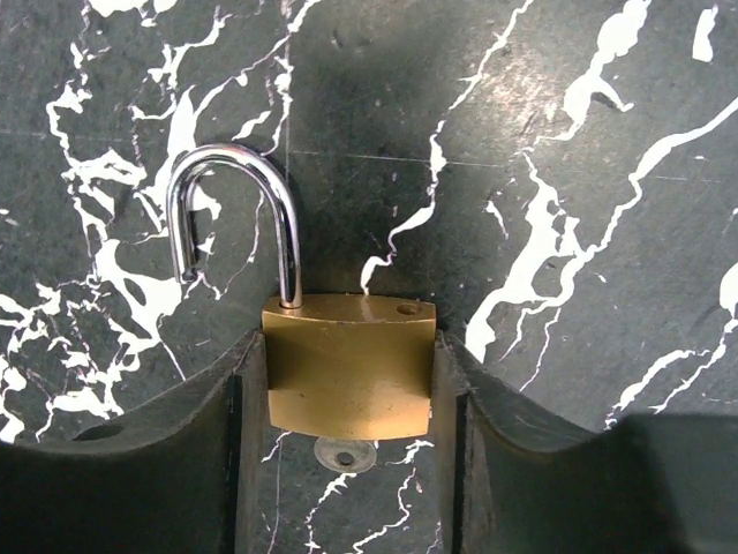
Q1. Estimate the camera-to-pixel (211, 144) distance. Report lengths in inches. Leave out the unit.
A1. 5.2

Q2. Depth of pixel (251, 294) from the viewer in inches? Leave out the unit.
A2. 5.9

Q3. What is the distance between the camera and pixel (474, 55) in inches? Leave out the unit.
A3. 4.8

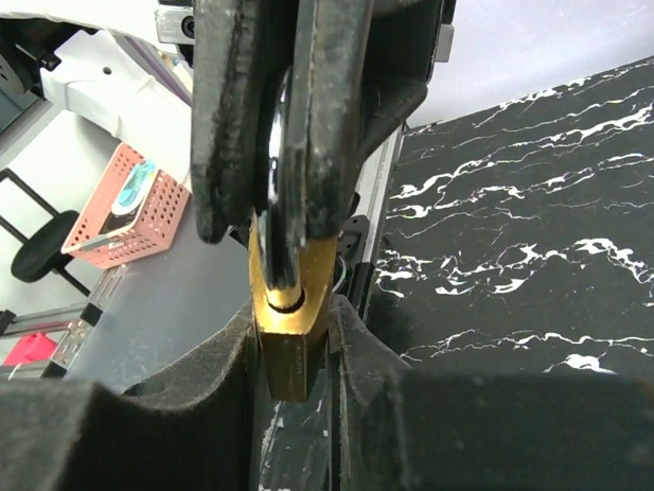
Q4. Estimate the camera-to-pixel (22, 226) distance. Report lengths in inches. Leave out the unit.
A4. 74.7

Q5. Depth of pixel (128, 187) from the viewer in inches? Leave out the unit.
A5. 35.2

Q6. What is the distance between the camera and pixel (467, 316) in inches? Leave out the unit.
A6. 15.6

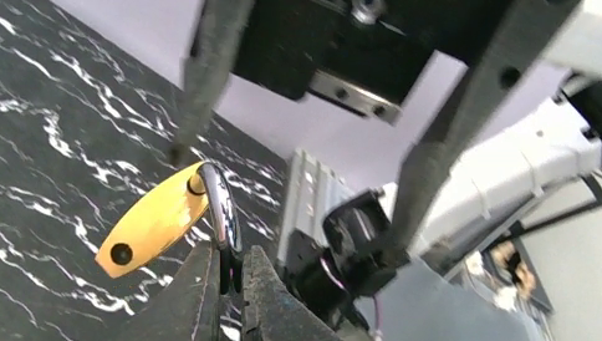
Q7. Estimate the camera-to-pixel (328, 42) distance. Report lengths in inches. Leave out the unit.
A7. 9.7

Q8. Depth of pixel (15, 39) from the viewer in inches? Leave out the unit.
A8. 23.6

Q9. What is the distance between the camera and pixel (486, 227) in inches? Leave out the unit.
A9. 33.8

